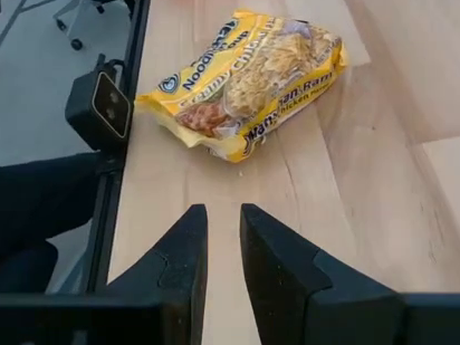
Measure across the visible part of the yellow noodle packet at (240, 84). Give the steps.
Real span ≈ 12.1 cm
Opposite edges: (180, 137), (311, 24)
Apparent span = √((311 − 180)² + (137 − 24)²) = 173 px
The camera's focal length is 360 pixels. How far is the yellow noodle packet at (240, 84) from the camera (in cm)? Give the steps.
Depth = focal length × real span / apparent span = 360 × 12.1 / 173 = 25.2 cm
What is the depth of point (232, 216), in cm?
22.8
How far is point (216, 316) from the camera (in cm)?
19.6
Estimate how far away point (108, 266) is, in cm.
23.9
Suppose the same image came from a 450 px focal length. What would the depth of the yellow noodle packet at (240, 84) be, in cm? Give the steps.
Depth = focal length × real span / apparent span = 450 × 12.1 / 173 = 31.5 cm
